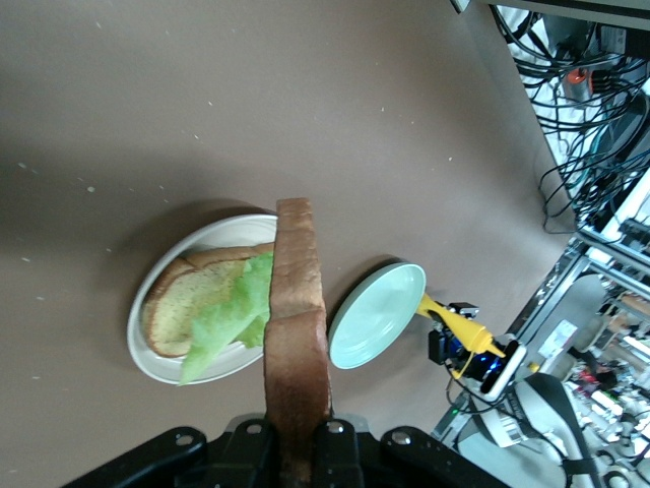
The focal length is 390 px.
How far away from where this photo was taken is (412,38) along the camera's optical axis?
0.380 metres

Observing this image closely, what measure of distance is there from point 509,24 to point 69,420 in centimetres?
62.5

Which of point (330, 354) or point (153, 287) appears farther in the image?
point (330, 354)

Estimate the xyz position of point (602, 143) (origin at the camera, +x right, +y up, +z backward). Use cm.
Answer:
(61.2, 23.3, -87.0)

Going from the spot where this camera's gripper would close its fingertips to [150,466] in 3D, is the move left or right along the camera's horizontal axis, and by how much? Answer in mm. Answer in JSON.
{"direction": "left", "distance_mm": 34}

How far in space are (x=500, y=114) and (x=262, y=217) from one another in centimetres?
41.3

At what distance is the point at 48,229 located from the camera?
26.1 centimetres

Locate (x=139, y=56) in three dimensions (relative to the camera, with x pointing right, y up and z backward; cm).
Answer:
(-11.8, 12.0, -24.3)

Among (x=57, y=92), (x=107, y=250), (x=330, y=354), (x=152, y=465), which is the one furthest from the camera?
(x=330, y=354)

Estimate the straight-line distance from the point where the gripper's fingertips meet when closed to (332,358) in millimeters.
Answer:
436

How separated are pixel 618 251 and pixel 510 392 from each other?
820mm

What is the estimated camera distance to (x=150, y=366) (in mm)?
356

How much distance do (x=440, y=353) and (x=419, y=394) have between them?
47.9cm

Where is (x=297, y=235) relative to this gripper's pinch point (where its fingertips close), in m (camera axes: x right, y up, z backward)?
(-0.004, 0.068, -0.009)

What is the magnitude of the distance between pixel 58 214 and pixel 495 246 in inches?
31.35

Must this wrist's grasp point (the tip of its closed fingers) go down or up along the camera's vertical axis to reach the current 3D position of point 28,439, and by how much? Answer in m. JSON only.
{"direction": "down", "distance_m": 0.104}

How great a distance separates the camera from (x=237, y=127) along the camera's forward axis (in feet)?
1.023

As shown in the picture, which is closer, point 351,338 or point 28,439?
point 28,439

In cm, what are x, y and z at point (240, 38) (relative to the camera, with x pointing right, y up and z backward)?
(-6.3, 14.9, -27.6)

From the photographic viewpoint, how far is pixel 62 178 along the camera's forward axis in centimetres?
25.2

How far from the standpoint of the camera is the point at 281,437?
119 millimetres

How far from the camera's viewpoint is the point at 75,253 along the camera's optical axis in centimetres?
28.2

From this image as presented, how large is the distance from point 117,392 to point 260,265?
0.187 meters

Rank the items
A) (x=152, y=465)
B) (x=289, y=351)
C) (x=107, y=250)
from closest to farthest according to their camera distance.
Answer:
1. (x=152, y=465)
2. (x=289, y=351)
3. (x=107, y=250)

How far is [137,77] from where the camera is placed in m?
0.249

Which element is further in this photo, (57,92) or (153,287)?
(153,287)

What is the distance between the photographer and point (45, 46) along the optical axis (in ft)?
0.699
